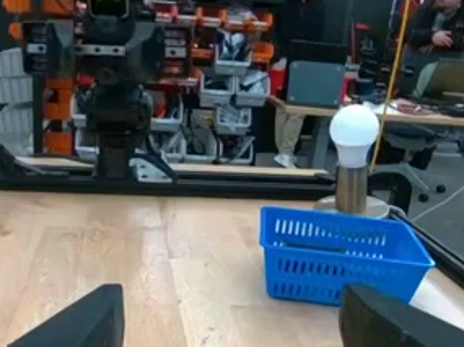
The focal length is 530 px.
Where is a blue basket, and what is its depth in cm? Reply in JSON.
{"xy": [331, 261], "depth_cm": 47.0}
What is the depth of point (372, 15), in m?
4.06
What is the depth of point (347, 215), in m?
0.56
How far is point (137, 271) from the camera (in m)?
0.53
